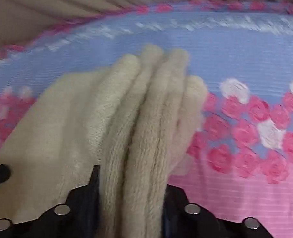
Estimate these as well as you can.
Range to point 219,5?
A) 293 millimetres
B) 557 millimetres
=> A) 293 millimetres
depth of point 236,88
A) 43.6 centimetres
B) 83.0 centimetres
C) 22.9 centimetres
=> C) 22.9 centimetres
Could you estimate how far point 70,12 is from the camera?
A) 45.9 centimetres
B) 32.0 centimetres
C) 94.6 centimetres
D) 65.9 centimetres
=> B) 32.0 centimetres
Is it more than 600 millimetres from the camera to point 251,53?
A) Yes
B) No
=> B) No
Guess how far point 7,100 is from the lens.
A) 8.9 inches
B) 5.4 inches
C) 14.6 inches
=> C) 14.6 inches
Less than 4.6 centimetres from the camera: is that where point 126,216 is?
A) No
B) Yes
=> A) No
